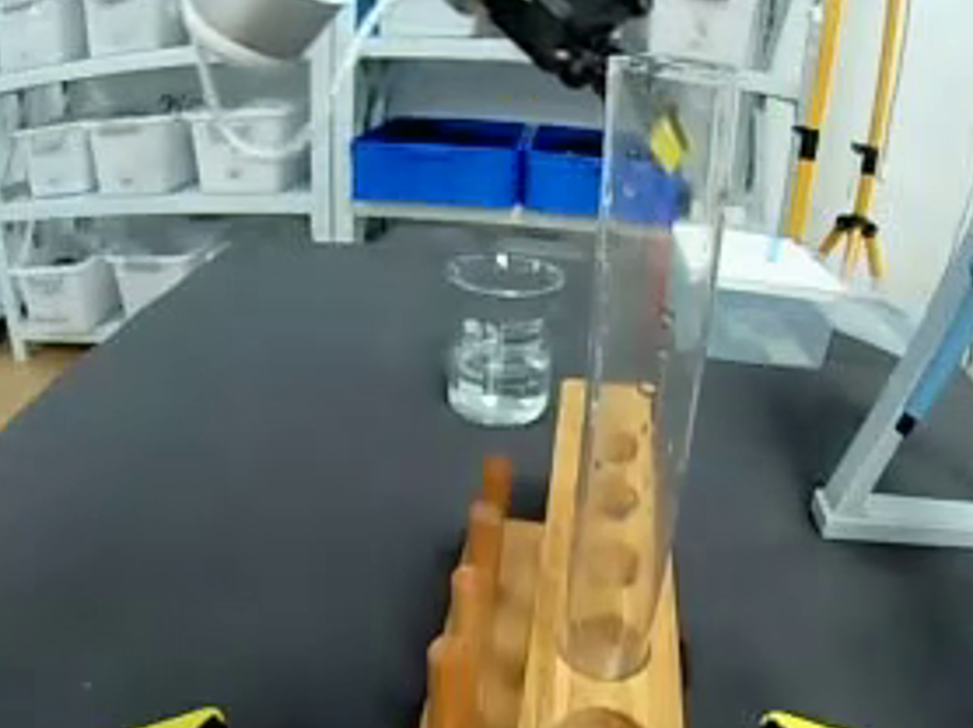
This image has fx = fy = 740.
The estimated depth of the test tube located at (666, 187) from the camera is 0.106m.
The test tube located at (666, 187) has a width of 0.019m.
